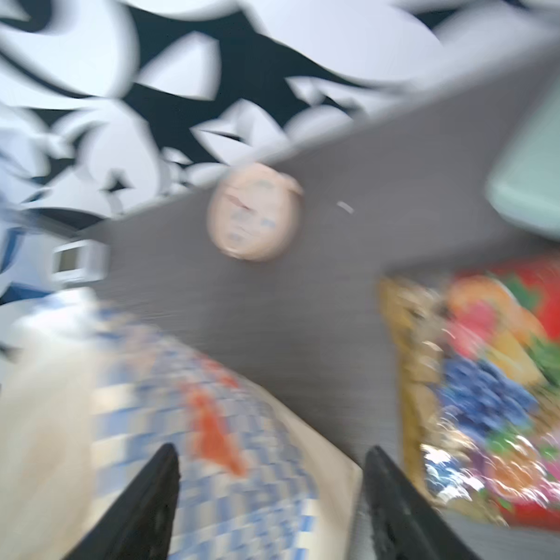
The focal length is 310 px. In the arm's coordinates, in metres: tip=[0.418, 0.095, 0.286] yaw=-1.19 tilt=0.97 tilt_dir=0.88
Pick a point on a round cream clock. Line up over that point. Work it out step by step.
Round cream clock: at (254, 205)
Going straight down, the gripper lands at: (413, 421)
Error right in the image ≈ -0.174 m
Error up in the image ≈ 0.262 m
Image right, in the arm's axes = (cos(yaw), sin(yaw)) = (cos(-1.19), sin(-1.19)) = (0.372, -0.928)
Image up, in the arm's axes = (-sin(yaw), cos(yaw)) = (0.928, 0.372)
Move = error right * image right + error up * image up = -0.174 * (0.372, -0.928) + 0.262 * (0.928, 0.372) = (0.178, 0.259) m
Goal = tip + move = (0.418, 0.095) + (0.178, 0.259) = (0.596, 0.354) m
Distance to move = sqrt(0.178^2 + 0.259^2) = 0.314 m
Lined up already (within 0.02 m)? 0.314 >= 0.02, so no
